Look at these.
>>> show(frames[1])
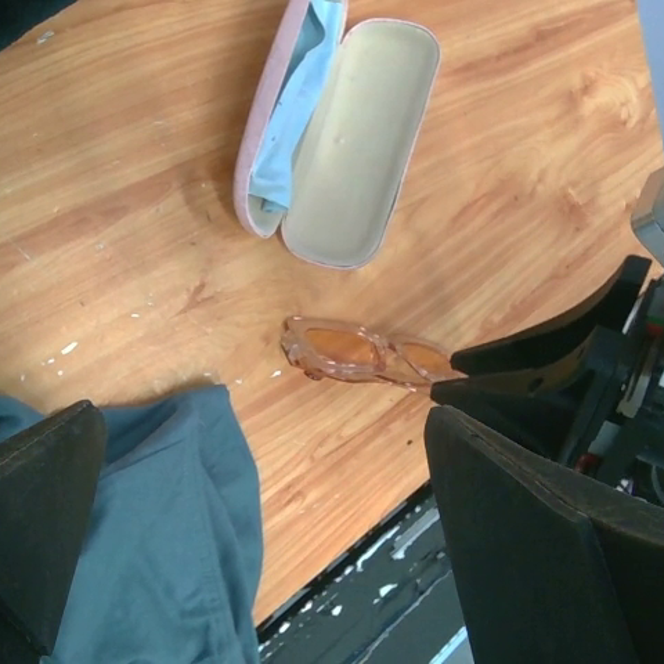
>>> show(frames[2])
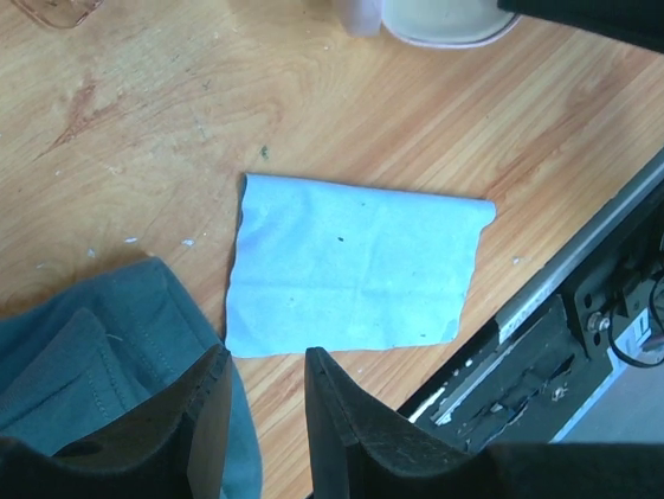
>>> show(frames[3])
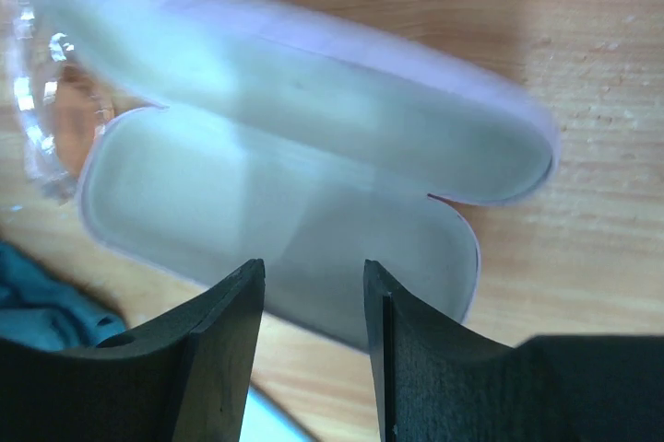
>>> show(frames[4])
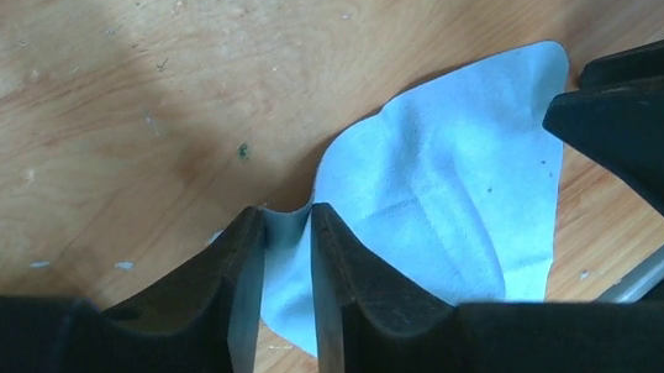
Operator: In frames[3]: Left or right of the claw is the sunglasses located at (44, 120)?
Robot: Left.
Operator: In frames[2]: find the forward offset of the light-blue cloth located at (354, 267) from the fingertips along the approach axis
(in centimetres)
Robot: The light-blue cloth located at (354, 267) is 7 cm ahead.
